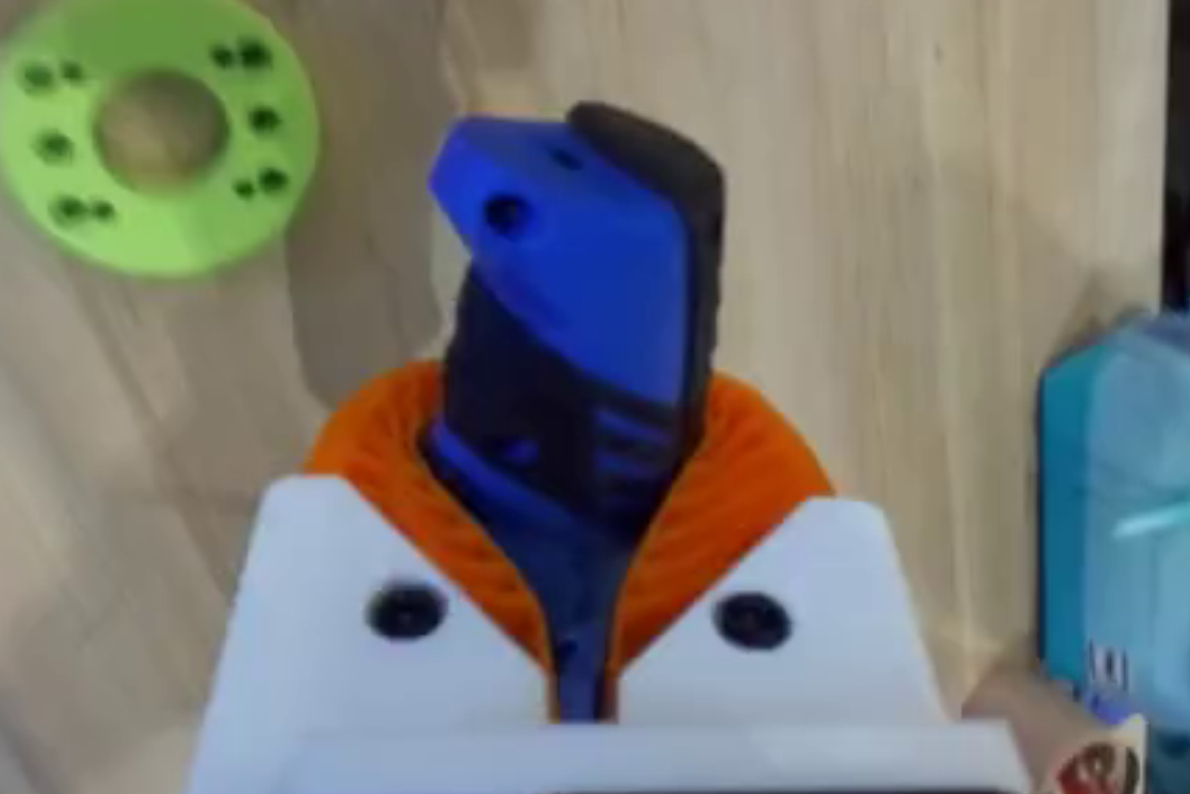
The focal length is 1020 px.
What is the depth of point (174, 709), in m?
0.378
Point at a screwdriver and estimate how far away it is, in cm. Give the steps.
Pixel: (581, 371)
Edge pixels: (442, 407), (704, 416)
Size in the image = √((704 - 442)² + (416 - 407)²) = 262 px
True size ≈ 4.4 cm
Distance from the camera = focal length × true size / size in the image = 1020 × 4.4 / 262 = 17.1 cm
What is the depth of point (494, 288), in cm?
16.1
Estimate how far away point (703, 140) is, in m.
0.376
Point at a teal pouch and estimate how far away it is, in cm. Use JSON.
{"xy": [1177, 525], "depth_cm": 45.1}
